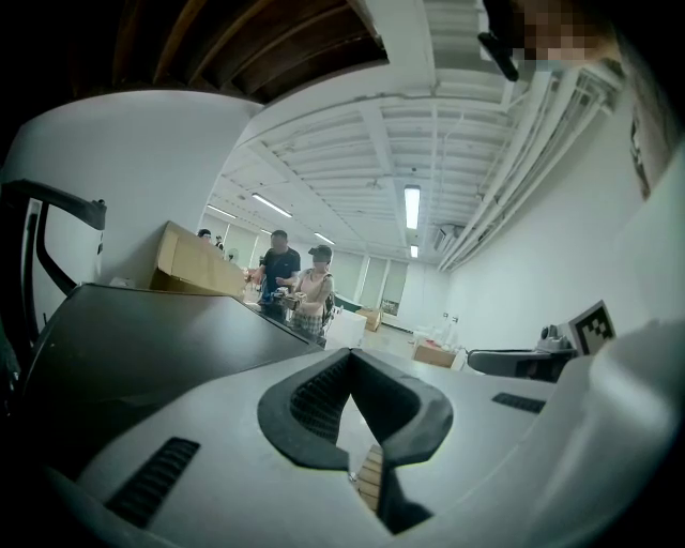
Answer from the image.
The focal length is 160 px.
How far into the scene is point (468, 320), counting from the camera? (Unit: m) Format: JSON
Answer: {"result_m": 2.394}
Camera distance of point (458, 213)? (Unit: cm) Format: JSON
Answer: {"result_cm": 223.9}
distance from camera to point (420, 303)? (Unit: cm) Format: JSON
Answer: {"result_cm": 468.1}
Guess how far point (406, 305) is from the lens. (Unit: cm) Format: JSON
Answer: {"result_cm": 481.3}
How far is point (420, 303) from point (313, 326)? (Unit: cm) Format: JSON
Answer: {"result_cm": 411.4}
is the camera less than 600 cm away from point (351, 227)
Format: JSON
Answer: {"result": true}
